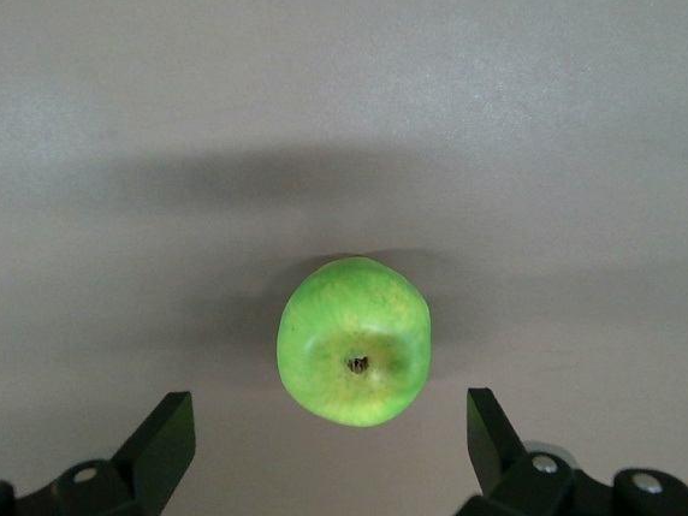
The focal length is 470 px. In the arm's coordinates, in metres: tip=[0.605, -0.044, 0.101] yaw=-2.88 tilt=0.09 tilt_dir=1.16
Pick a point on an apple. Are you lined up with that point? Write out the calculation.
Apple: pixel (355, 339)
Going straight down, the gripper lands at: (341, 343)
Offset right in the image: about 0.006 m
Offset up in the image: about 0.002 m
Image right, in the arm's axes = (cos(yaw), sin(yaw)) = (cos(-2.88), sin(-2.88)) = (-0.966, -0.259)
Image up, in the arm's axes = (-sin(yaw), cos(yaw)) = (0.259, -0.966)
Move = offset right * image right + offset up * image up = 0.006 * (-0.966, -0.259) + 0.002 * (0.259, -0.966) = (-0.005, -0.003) m
New position = tip + move = (0.605, -0.044) + (-0.005, -0.003) = (0.600, -0.047) m
Distance to move = sqrt((-0.005)^2 + (-0.003)^2) = 0.006 m
Lined up (within 0.02 m)? 0.006 < 0.02, so yes
